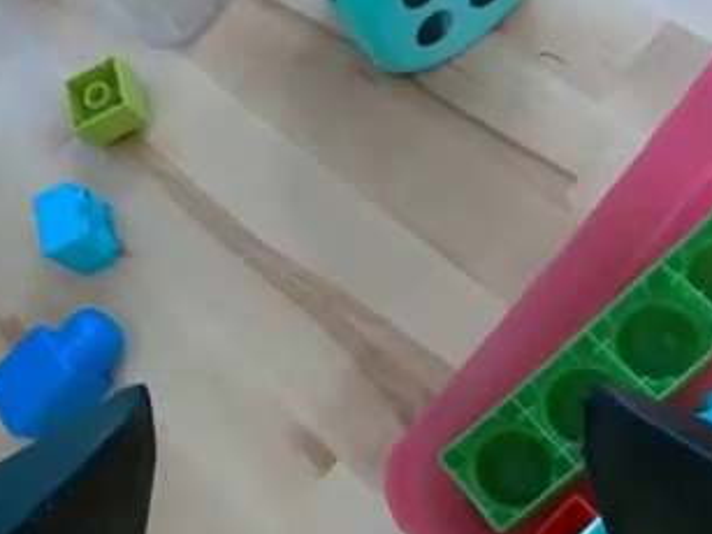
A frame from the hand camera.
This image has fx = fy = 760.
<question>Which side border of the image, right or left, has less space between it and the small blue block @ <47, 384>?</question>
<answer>Left</answer>
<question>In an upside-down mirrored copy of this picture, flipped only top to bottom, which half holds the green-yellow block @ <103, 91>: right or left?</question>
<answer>Left</answer>
